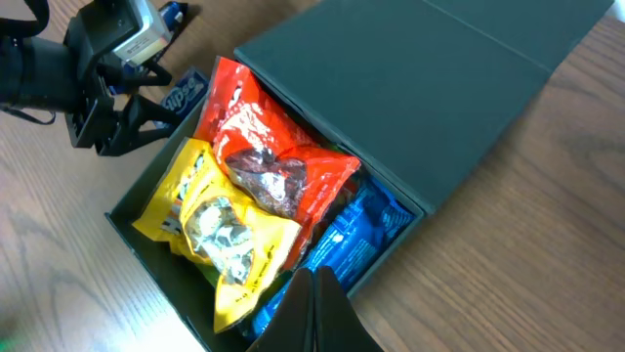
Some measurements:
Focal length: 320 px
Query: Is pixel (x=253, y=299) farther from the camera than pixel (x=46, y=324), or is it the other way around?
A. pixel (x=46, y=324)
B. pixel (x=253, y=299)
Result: A
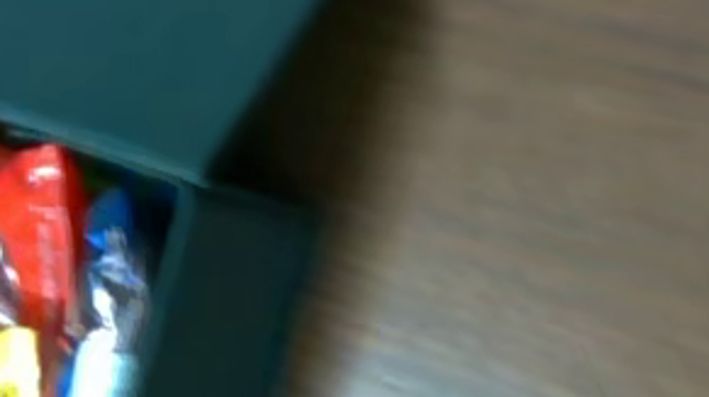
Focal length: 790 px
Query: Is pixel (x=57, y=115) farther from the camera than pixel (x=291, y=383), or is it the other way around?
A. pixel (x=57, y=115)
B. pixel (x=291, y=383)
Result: B
